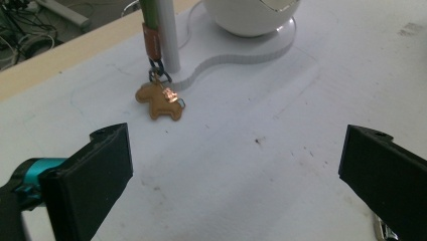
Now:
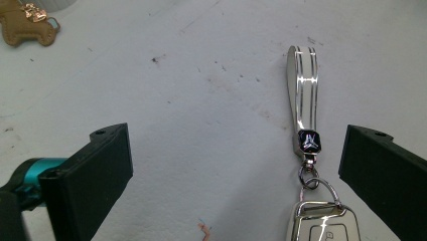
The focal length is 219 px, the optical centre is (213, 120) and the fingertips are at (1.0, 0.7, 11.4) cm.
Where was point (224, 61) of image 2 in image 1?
[311, 147]
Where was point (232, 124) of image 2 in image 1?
[322, 205]
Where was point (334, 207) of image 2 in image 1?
out of view
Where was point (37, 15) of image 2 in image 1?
[172, 97]
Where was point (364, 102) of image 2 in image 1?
out of view
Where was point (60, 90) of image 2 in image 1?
[189, 160]
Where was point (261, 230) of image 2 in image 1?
out of view
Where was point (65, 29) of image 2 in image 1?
[188, 107]
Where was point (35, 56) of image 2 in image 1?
[169, 129]
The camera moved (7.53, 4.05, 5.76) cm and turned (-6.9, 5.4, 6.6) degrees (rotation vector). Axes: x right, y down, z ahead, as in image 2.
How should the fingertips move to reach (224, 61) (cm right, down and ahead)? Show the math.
Match in image 1: (311, 147)
Lens distortion: small
Without the rotation = (311, 147) rotated by (6.9, -5.4, -6.6) degrees = (288, 110)
Disparity in x = 288 − 224 = 64 px
Pixels from centre = 288 − 213 = 75 px
Depth = (focal length × move right − pixels from centre × move ahead) / disparity = (219 × 7.53 − 75 × 5.76) / 64 = (1649.07 − 432) / 64 = 1217.07 / 64 = 19.0 cm
Right of the camera = (x − centre x) × depth / focal length = (224 − 213) × 19.0 / 219 = 1.0 cm
Down from the camera = (y − centre y) × depth / focal length = (61 − 120) × 19.0 / 219 = -5.1 cm
From the fingertips = (right, down, depth) − fingertips = (1.0, -5.1, 19.0) − (1.0, 0.7, 11.4) = (0.0, -5.8, 7.6) cm
Between the fingers? no
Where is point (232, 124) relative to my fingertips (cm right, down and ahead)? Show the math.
Match in image 1: (322, 205)
Lens distortion: small
Without the rotation = (322, 205) rotated by (6.9, -5.4, -6.6) degrees = (301, 162)
Disparity in x = 301 − 232 = 69 px
Pixels from centre = 301 − 213 = 88 px
Depth = (focal length × move right − pixels from centre × move ahead) / disparity = (219 × 7.53 − 88 × 5.76) / 69 = (1649.07 − 506.88) / 69 = 1142.19 / 69 = 16.6 cm
Right of the camera = (x − centre x) × depth / focal length = (232 − 213) × 16.6 / 219 = 1.4 cm
Down from the camera = (y − centre y) × depth / focal length = (124 − 120) × 16.6 / 219 = 0.3 cm
From the fingertips = (right, down, depth) − fingertips = (1.4, 0.3, 16.6) − (1.0, 0.7, 11.4) = (0.4, -0.4, 5.2) cm
Between the fingers? no
